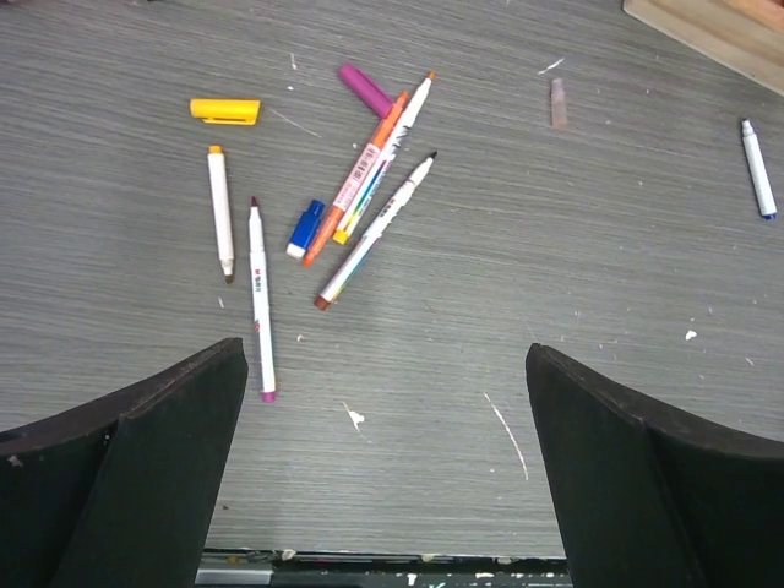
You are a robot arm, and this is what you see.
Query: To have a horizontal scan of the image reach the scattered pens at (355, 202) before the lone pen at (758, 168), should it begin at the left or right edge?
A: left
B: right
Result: A
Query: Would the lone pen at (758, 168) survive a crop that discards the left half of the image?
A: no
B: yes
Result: B
